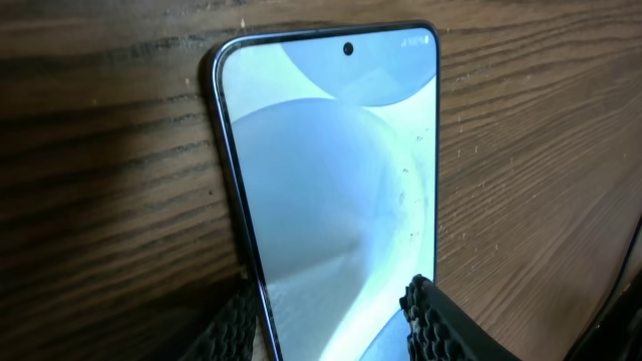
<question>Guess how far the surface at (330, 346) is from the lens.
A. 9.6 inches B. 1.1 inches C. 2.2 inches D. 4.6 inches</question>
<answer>D</answer>
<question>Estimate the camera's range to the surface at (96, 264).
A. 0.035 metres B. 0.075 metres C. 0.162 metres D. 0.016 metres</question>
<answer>B</answer>
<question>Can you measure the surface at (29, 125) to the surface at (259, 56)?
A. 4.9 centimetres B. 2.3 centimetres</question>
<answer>A</answer>
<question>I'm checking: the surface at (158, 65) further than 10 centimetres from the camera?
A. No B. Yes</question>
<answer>A</answer>
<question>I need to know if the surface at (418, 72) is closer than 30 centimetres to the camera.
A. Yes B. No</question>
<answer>A</answer>
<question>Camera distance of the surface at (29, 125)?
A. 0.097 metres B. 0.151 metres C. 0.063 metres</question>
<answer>C</answer>
